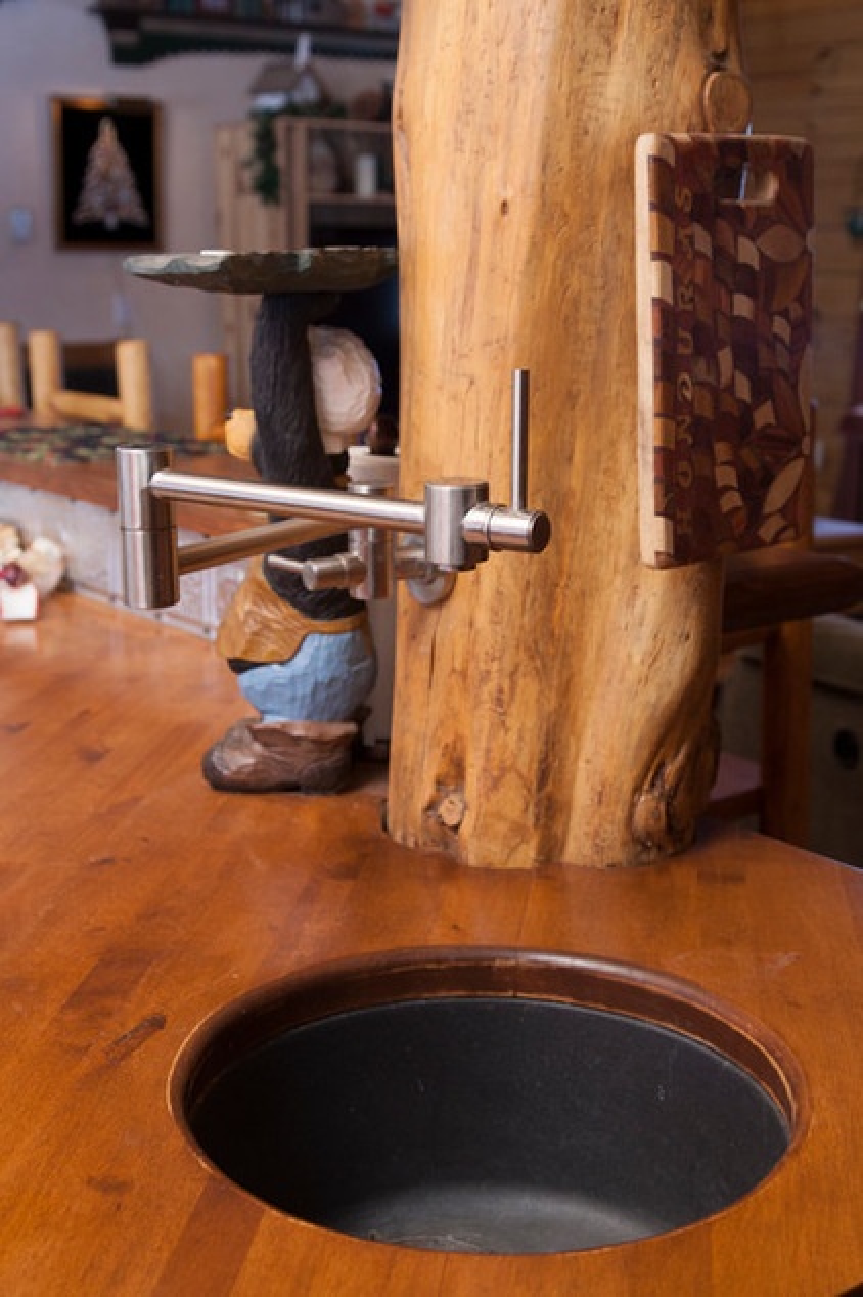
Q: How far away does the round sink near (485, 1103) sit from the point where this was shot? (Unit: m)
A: That's 1.834 m.
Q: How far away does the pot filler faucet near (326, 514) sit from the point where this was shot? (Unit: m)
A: That's 1.681 m.
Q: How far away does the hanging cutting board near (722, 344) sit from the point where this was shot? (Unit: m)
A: That's 1.783 m.
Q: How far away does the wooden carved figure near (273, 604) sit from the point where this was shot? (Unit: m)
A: That's 2.075 m.
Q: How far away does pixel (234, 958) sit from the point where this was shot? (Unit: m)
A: That's 1.794 m.
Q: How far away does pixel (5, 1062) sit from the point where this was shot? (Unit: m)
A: That's 1.650 m.
